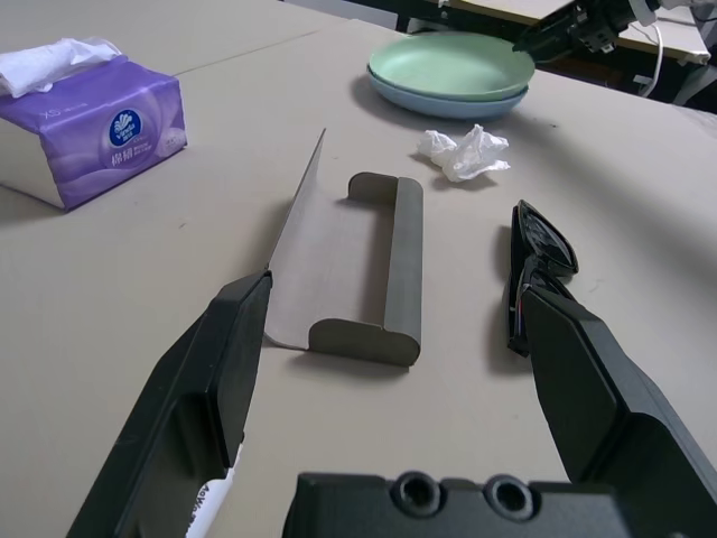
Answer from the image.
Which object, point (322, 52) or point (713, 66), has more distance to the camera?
point (713, 66)
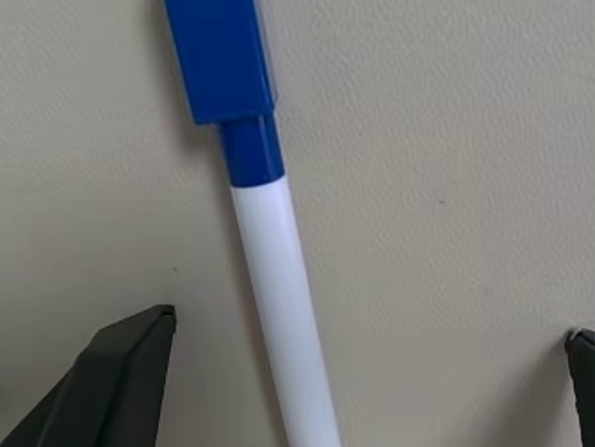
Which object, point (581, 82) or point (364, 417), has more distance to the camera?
point (364, 417)
